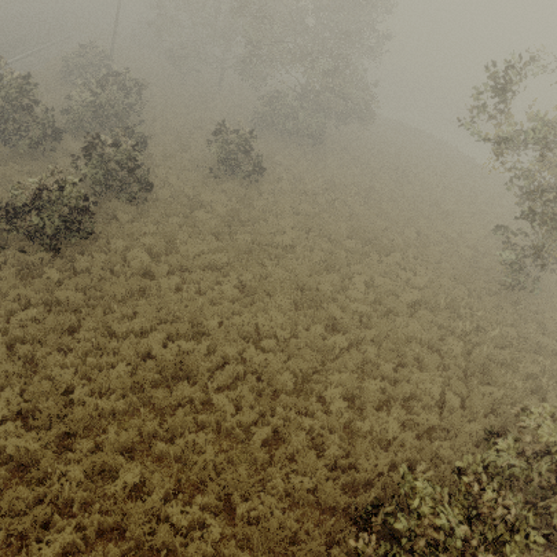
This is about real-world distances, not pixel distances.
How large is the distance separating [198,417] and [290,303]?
5.31 m

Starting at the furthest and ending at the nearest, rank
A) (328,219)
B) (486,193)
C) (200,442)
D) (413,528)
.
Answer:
(486,193) → (328,219) → (200,442) → (413,528)

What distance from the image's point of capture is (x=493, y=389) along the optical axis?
11266 mm

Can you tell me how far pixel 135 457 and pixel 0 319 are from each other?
496cm

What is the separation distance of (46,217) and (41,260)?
1.66m

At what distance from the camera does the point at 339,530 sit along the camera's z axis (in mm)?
7931

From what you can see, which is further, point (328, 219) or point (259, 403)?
point (328, 219)

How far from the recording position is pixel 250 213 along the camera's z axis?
18.5 metres

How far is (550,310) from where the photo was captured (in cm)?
1604

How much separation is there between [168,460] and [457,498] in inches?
209

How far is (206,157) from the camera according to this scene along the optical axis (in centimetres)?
2365

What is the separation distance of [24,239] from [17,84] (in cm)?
714

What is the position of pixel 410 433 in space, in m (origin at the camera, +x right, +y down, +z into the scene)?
(2.95, 3.40, 9.64)

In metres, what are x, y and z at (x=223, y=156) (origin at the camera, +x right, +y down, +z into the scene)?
(-2.42, -5.71, 20.46)

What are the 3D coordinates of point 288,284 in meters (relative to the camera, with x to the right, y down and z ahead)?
(0.40, 0.13, 14.62)

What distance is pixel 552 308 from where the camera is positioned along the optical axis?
16611mm

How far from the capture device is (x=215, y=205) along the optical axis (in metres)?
18.0

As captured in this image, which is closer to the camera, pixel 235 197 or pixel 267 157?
pixel 235 197

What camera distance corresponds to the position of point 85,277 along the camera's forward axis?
43.0 ft

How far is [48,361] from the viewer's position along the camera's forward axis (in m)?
10.3

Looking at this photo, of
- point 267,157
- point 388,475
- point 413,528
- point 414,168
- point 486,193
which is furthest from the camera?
point 414,168

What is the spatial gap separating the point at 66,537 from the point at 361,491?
198 inches
